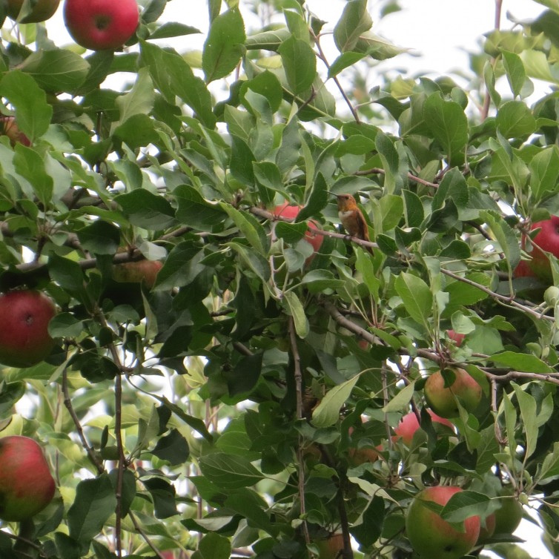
Width across the green apple at 451,393, please. Reply in plain English. -> roughly 0.06 m
